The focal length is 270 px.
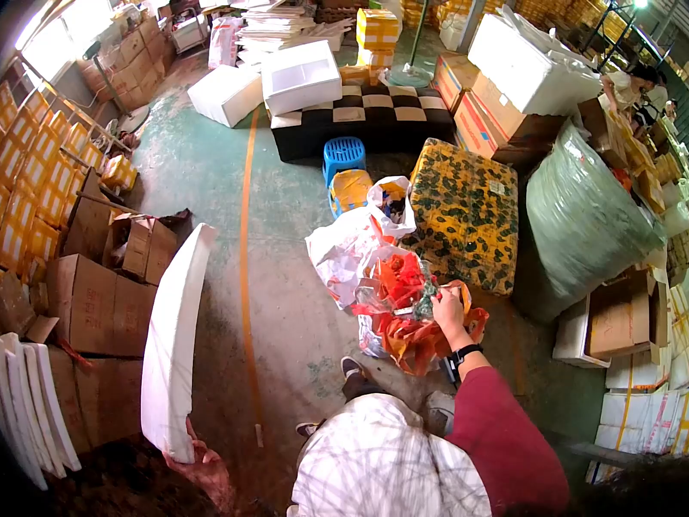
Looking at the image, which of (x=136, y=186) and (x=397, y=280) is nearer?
(x=397, y=280)

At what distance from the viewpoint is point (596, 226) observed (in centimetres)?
73.1

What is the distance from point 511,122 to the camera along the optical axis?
1.09 m

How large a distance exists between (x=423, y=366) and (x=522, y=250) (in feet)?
4.22

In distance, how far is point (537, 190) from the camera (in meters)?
1.09

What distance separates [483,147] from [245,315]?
5.574 ft

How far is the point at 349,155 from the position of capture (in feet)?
5.02

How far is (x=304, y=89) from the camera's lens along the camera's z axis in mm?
1276

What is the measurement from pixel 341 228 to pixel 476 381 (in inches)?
37.20

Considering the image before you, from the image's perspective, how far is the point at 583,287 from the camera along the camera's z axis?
928 millimetres

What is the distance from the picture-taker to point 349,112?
1438mm

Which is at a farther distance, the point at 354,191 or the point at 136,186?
the point at 136,186

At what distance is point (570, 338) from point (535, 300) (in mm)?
395

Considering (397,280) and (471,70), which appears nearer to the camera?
(397,280)

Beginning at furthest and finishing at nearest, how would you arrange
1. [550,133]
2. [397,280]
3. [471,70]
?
[471,70] > [550,133] > [397,280]

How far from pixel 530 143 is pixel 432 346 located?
53.47 inches

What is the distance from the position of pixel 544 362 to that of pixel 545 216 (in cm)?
106.5

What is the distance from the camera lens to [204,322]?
1.43 metres

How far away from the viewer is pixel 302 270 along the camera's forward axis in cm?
152.6

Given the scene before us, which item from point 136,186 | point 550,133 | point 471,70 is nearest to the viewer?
point 550,133

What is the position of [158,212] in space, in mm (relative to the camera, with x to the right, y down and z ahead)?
(-1378, -327, 1573)

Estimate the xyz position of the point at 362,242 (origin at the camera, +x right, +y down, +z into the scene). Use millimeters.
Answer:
(79, -67, 1137)

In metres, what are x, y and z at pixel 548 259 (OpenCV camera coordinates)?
(1.040, 0.012, 1.059)
